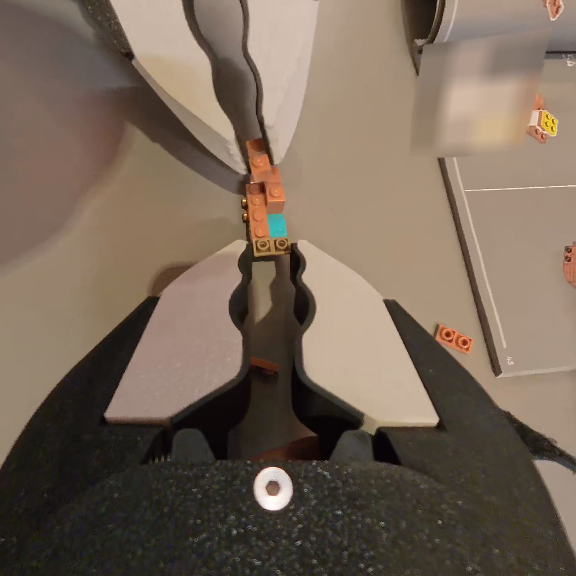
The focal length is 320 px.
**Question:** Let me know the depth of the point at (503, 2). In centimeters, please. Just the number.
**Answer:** 16.5

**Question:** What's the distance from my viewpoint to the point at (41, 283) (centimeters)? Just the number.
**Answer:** 14.2

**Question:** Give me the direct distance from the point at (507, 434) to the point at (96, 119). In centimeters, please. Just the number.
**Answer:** 21.0

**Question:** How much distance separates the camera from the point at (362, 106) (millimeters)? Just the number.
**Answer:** 182

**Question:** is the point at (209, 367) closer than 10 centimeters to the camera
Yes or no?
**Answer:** Yes

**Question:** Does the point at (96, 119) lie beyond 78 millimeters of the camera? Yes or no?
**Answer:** Yes

